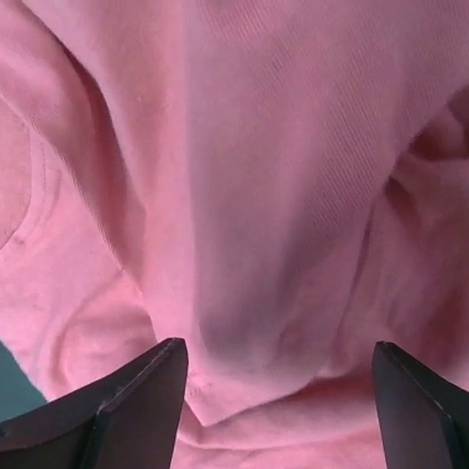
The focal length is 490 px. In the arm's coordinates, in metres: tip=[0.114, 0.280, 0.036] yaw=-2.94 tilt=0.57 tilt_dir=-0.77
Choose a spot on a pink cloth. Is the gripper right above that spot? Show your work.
Pink cloth: pixel (282, 184)
Going straight down, the gripper lands at: (276, 353)
Gap right in the picture ≈ 0.013 m
Gap up in the picture ≈ 0.059 m
Picture right, in the arm's axes = (cos(yaw), sin(yaw)) = (cos(-2.94), sin(-2.94)) = (-0.980, -0.200)
Picture up, in the arm's axes = (-sin(yaw), cos(yaw)) = (0.200, -0.980)
Move = gap right × picture right + gap up × picture up = 0.013 × (-0.980, -0.200) + 0.059 × (0.200, -0.980) = (-0.001, -0.060) m
Goal = tip + move = (0.114, 0.280) + (-0.001, -0.060) = (0.113, 0.220) m
Distance to move = √((-0.001)² + (-0.060)²) = 0.060 m
Lined up (within 0.02 m)? 0.060 ≥ 0.02, so no
